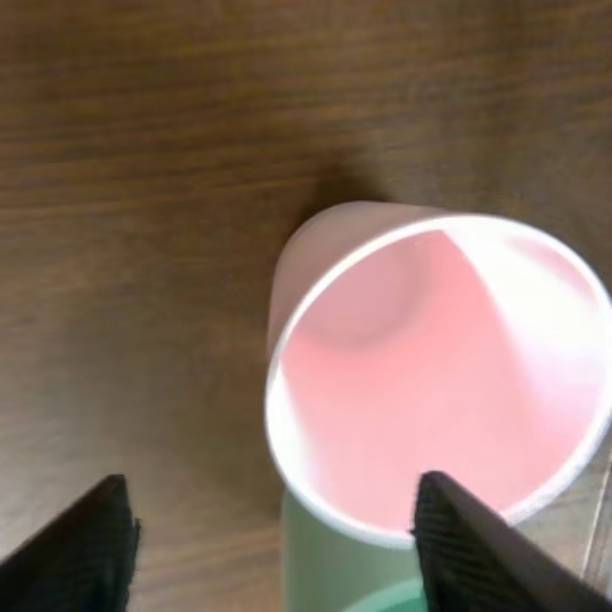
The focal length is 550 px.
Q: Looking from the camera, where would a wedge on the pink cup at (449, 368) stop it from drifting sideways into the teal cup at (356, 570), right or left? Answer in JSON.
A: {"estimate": "left"}
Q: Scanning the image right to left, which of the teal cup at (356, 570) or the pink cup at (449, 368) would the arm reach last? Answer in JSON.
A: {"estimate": "the teal cup"}
